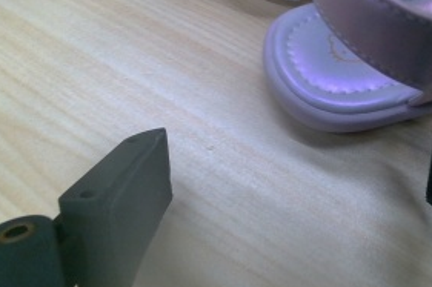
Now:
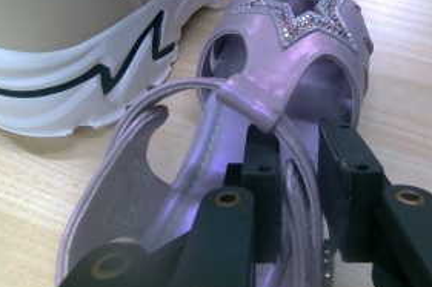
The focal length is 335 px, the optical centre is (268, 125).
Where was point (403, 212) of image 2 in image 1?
on the gripper
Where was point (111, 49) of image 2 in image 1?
out of view
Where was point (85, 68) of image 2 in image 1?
out of view
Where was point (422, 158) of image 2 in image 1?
out of view
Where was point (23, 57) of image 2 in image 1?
out of view
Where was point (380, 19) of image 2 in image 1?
out of view
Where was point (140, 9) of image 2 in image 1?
out of view
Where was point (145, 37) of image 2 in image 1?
out of view
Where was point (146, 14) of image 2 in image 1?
out of view
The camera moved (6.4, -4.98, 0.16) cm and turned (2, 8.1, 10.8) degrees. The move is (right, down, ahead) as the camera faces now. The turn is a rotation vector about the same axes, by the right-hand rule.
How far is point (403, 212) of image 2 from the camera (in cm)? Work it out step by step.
Same point in image 1: it moves with the camera, so can't triangulate
Depth ≈ 6.5 cm
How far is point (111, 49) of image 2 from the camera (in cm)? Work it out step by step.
Same point in image 1: out of view, so can't triangulate
Depth ≈ 13.0 cm
